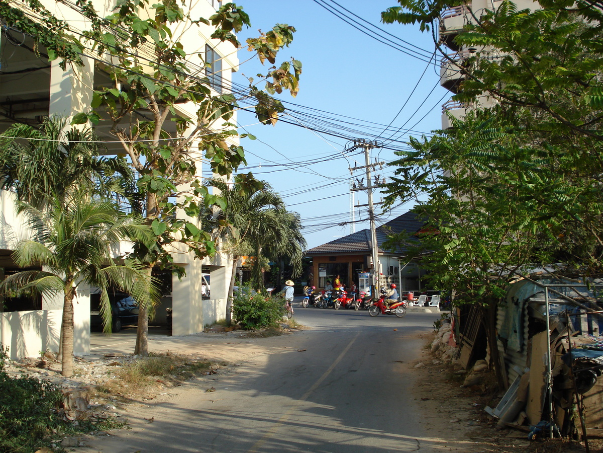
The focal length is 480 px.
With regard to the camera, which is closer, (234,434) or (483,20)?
(483,20)

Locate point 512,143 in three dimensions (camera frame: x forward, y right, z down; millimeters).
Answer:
(7719, 3412, -1343)

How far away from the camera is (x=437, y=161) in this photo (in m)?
7.76

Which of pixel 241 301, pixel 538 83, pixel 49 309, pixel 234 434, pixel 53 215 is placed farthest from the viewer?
pixel 241 301

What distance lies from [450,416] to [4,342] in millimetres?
8588

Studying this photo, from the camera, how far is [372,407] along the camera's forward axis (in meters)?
8.03

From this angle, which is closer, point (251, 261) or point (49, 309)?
point (49, 309)

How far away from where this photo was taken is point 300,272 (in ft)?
83.6

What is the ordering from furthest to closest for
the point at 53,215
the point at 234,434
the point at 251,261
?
the point at 251,261 → the point at 53,215 → the point at 234,434

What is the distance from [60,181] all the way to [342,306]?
25508 mm

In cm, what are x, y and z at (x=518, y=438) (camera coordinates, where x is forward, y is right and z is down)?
(617, 280, 273)

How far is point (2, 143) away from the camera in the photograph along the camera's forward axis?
8.82m

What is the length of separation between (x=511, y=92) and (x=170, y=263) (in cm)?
896

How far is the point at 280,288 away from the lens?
47969 mm

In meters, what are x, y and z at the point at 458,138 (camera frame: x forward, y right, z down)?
(7.62, 2.49, -1.41)

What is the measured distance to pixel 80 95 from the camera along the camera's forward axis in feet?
37.7

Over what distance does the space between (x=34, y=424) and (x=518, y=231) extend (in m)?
7.39

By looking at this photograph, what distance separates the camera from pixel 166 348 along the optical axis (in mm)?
13641

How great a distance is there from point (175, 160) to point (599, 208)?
9165 millimetres

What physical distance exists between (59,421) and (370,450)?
414 centimetres

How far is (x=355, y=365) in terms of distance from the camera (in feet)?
39.7

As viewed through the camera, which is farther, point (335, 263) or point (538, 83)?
point (335, 263)

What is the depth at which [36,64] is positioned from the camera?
13.5 metres
